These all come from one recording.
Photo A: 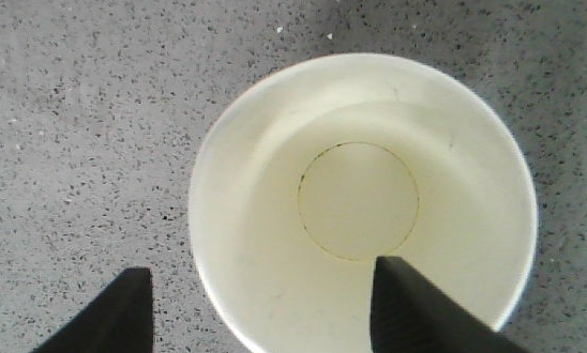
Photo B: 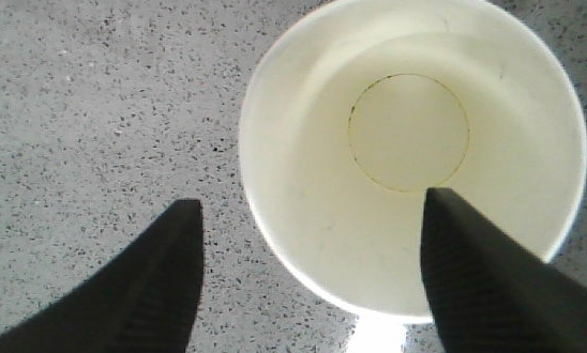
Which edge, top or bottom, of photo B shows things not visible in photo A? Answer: Bottom.
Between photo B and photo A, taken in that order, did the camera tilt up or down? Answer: Up.
